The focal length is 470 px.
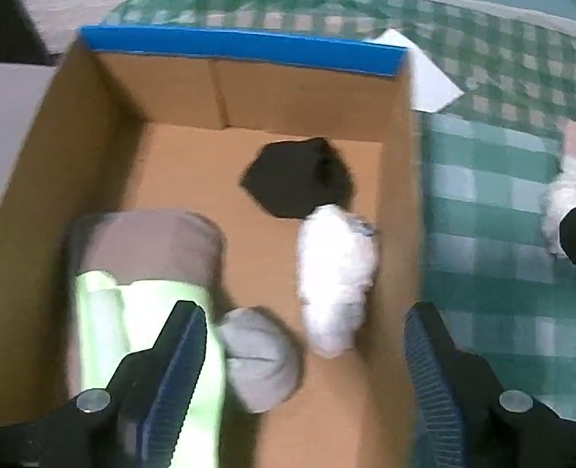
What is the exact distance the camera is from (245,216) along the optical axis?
0.34m

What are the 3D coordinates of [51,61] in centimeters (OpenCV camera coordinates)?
(-65.0, -45.4, 108.6)

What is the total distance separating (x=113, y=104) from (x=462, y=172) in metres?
0.29

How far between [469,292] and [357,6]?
696 millimetres

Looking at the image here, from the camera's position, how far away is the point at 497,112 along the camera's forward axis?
778 millimetres

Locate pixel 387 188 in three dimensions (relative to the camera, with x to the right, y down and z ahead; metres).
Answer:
(0.067, -0.030, 0.311)

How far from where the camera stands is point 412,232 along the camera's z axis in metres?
0.23

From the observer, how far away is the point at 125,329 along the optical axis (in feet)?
0.91

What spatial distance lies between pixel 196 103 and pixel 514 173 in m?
0.27

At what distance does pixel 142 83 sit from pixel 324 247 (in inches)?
7.24

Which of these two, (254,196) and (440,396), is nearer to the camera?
(440,396)

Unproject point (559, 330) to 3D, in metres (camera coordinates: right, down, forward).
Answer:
(0.208, 0.079, 0.311)

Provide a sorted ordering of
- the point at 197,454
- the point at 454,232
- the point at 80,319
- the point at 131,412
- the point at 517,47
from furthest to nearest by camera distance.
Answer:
the point at 517,47 → the point at 454,232 → the point at 80,319 → the point at 197,454 → the point at 131,412

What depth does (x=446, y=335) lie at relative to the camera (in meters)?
0.10

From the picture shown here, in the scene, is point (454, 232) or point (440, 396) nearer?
point (440, 396)

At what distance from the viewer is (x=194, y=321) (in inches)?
4.42

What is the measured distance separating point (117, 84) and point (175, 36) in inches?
3.31

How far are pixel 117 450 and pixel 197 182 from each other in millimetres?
295

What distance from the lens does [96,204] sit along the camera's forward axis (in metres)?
0.35

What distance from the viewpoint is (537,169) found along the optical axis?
360mm

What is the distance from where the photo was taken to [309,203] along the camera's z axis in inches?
12.34

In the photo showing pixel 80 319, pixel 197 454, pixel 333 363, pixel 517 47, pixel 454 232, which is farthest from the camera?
pixel 517 47

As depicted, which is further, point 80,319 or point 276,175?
point 276,175
